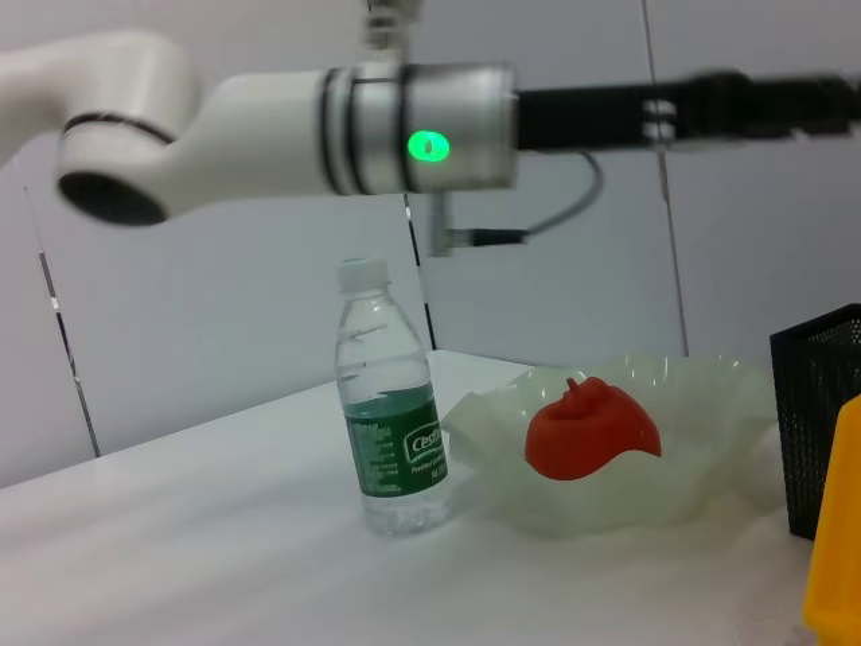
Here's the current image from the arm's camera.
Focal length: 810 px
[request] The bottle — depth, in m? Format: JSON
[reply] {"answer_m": 0.500}
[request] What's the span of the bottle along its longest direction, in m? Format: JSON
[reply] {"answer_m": 0.175}
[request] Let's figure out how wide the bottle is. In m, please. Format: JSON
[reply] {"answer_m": 0.058}
